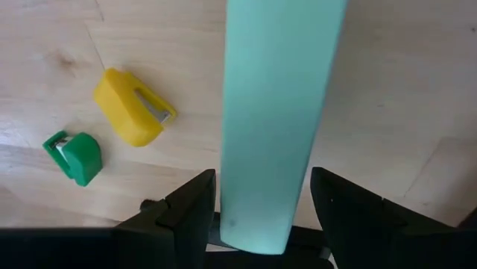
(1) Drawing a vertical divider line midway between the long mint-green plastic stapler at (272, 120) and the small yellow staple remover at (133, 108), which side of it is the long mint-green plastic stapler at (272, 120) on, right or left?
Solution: right
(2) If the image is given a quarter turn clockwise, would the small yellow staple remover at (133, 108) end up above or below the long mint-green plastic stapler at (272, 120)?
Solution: above
